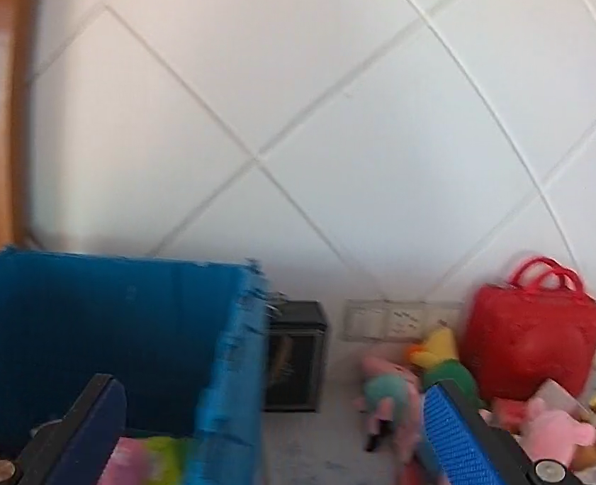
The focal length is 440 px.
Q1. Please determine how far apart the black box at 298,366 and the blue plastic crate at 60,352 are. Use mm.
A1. 398 millimeters

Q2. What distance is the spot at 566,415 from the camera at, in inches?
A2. 18.2 inches

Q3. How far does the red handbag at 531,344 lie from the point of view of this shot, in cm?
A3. 71.7 centimeters

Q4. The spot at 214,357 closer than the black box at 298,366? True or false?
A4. true

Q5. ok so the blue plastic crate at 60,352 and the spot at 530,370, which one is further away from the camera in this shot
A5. the spot at 530,370

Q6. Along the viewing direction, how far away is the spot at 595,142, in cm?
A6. 82.5 centimeters

